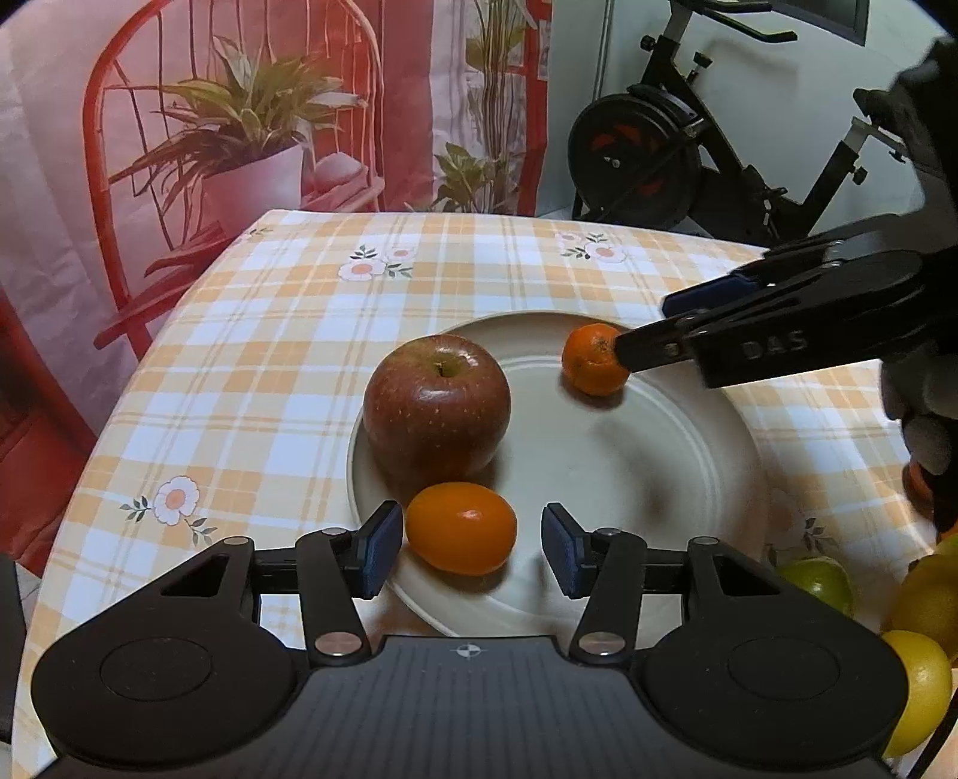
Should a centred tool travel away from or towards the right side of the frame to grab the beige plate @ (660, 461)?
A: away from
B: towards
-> B
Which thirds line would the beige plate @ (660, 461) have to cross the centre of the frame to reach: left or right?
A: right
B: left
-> B
